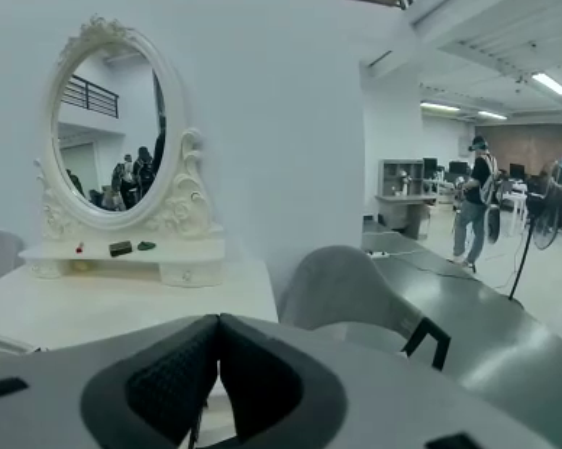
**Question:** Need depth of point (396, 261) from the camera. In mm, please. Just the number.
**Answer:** 2393

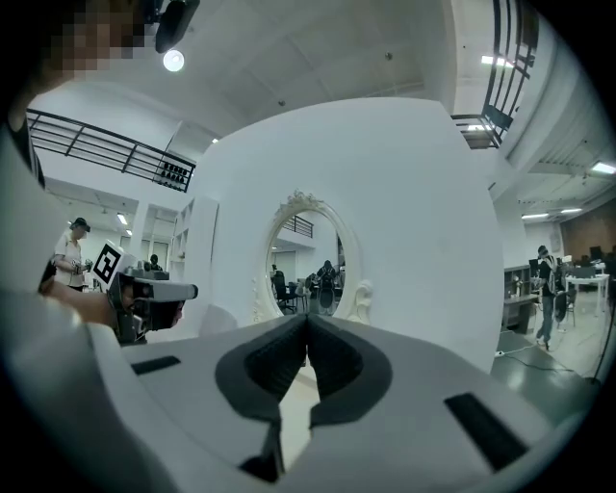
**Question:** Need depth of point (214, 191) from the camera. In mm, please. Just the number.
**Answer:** 1508

